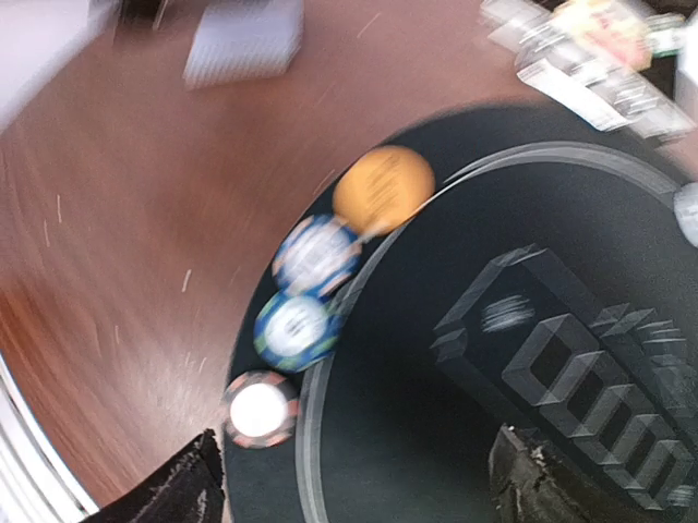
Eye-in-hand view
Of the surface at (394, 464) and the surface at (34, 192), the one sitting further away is the surface at (34, 192).
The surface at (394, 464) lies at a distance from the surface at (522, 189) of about 0.19 m.
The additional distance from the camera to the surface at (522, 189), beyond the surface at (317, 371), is 0.03 m.
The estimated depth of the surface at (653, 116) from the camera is 0.23 m.
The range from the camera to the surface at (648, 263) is 0.22 m.
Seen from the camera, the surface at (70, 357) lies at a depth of 0.20 m.
